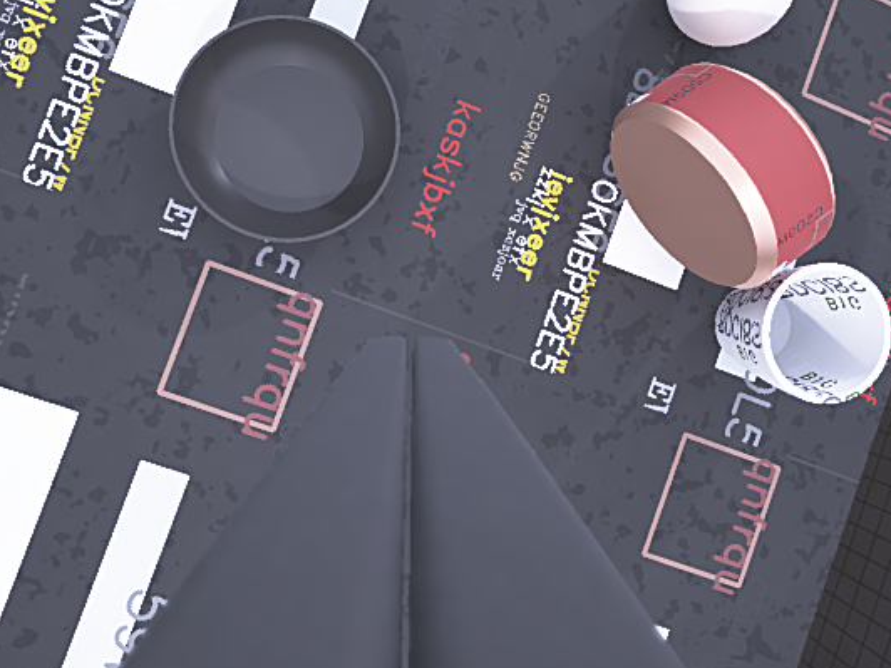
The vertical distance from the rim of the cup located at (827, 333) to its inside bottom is 45 millimetres.
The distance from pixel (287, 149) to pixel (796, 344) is 239 millimetres.
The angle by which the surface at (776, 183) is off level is 7°.
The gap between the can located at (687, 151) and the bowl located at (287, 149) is 85 millimetres.
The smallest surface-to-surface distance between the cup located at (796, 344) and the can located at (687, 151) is 5 millimetres.
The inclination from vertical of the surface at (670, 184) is 0°.
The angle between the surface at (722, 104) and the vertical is 52°.
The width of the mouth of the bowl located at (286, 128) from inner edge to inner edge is 84 millimetres.
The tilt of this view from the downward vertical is 11°.
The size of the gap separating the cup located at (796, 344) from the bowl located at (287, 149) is 153 millimetres.
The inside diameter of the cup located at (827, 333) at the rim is 49 millimetres.
